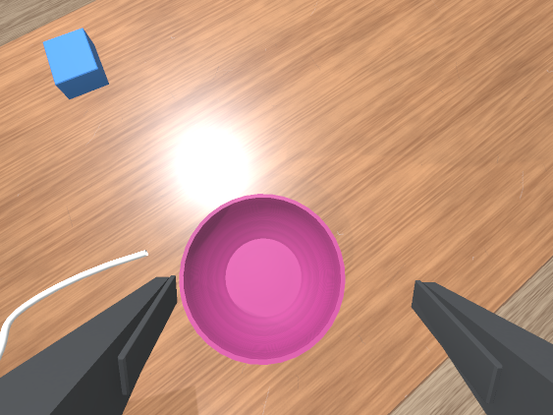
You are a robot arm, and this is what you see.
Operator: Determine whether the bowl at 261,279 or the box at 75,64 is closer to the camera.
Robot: bowl
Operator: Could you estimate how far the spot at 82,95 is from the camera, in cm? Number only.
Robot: 29.8
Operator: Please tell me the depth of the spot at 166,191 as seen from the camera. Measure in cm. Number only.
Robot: 26.5
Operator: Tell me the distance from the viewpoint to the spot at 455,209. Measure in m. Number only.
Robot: 0.261
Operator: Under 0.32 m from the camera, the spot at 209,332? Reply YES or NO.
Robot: YES.
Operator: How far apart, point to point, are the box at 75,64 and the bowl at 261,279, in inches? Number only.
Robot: 11.0
